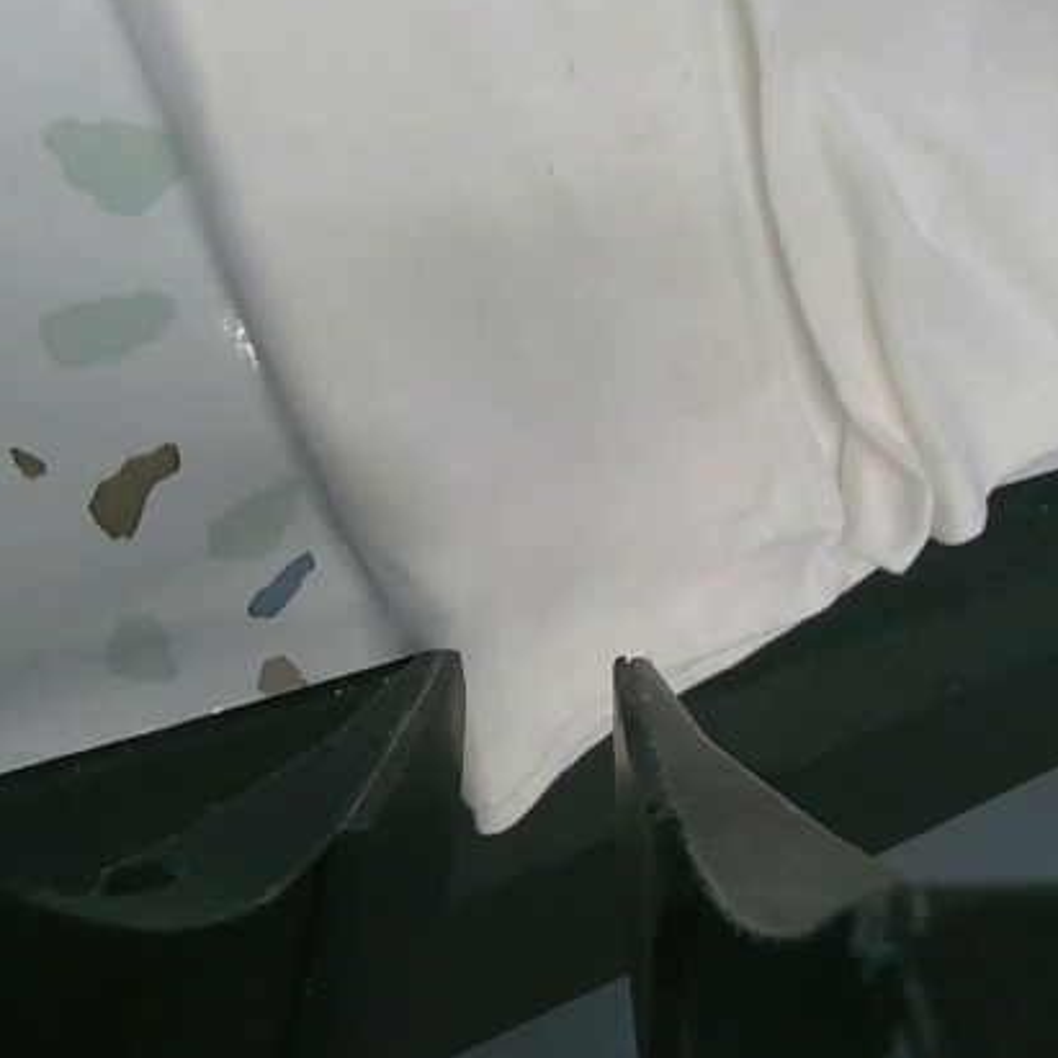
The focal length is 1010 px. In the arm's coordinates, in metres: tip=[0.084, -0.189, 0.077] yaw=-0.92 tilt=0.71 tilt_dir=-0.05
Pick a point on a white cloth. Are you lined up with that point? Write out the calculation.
White cloth: at (680, 235)
Going straight down, the gripper lands at: (386, 541)
Error right in the image ≈ 0.068 m
Error up in the image ≈ 0.059 m
Image right, in the arm's axes = (cos(yaw), sin(yaw)) = (cos(-0.92), sin(-0.92)) = (0.606, -0.796)
Image up, in the arm's axes = (-sin(yaw), cos(yaw)) = (0.796, 0.606)
Move = error right × image right + error up × image up = 0.068 × (0.606, -0.796) + 0.059 × (0.796, 0.606) = (0.088, -0.018) m
Goal = tip + move = (0.084, -0.189) + (0.088, -0.018) = (0.172, -0.207) m
Length of the move = √(0.088² + (-0.018)²) = 0.090 m
Lined up (within 0.02 m)? 0.090 ≥ 0.02, so no
